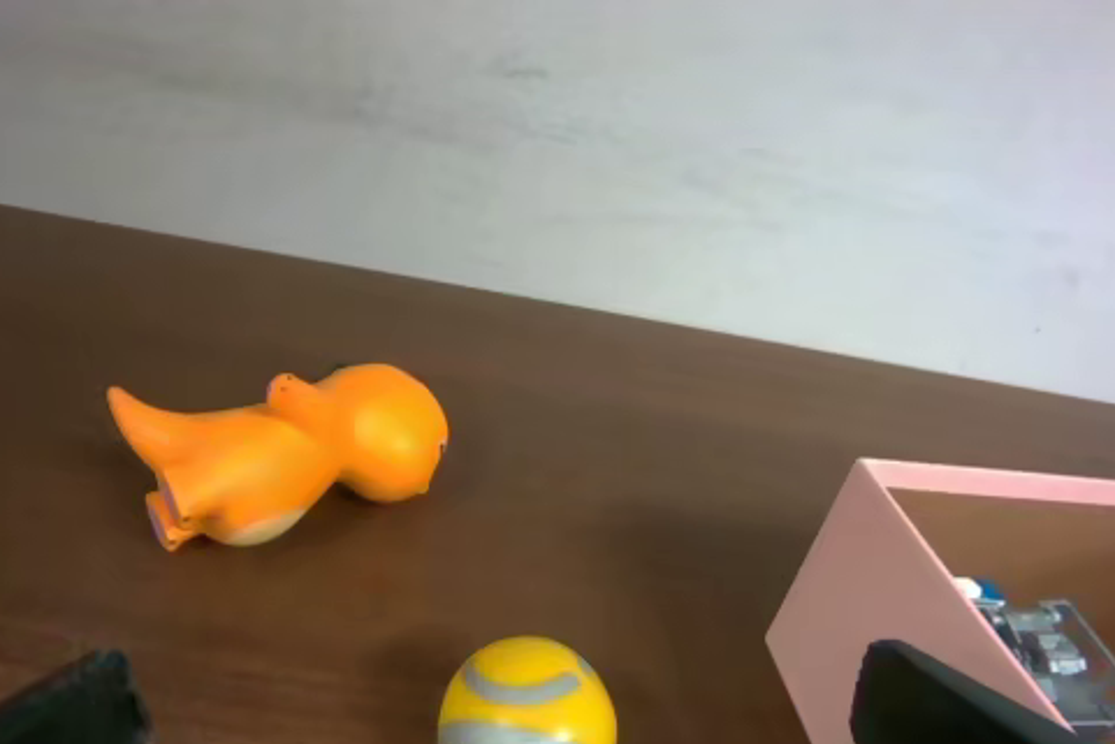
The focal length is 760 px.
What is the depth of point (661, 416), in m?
0.50
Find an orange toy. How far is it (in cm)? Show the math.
Pixel: (249, 462)
Edge pixels: (151, 469), (446, 441)
Span in the image = √((446 − 151)² + (469 − 441)²) = 296 px
Actual span ≈ 13.0 cm
Depth = focal length × actual span / span in the image = 760 × 13.0 / 296 = 33.4 cm
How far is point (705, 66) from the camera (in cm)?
53.0
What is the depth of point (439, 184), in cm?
59.0
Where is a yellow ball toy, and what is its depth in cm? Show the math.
Pixel: (527, 728)
Edge pixels: (439, 732), (615, 732)
Span in the image = 615 − 439 = 176 px
Actual span ≈ 5.7 cm
Depth = focal length × actual span / span in the image = 760 × 5.7 / 176 = 24.6 cm
